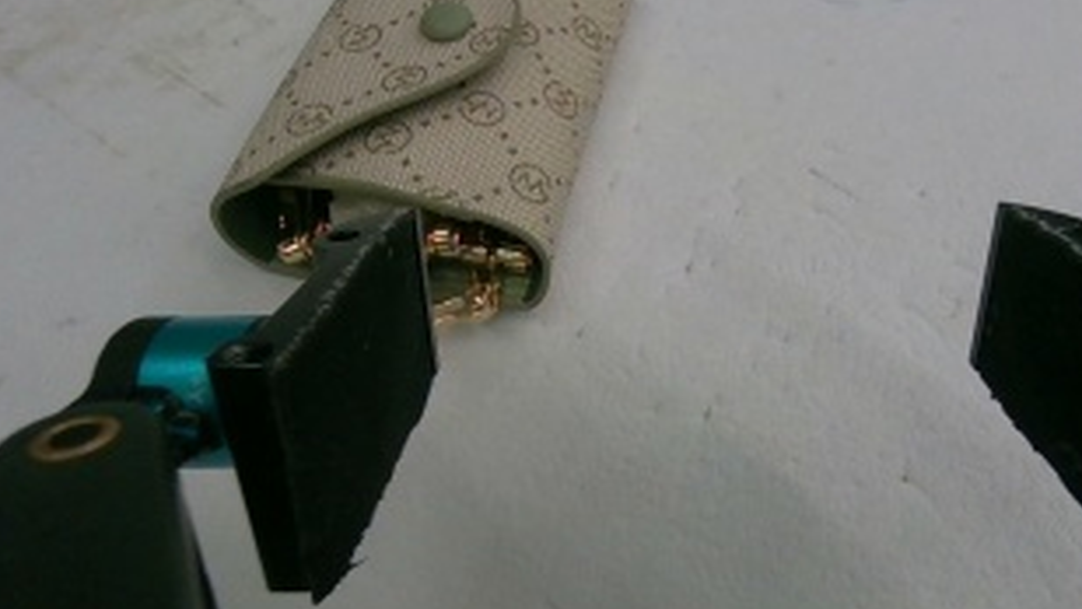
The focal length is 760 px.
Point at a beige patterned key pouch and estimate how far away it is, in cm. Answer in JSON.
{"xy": [428, 110], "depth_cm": 14.1}
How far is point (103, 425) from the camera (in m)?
0.067
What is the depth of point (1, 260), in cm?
14.3
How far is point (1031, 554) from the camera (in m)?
0.132
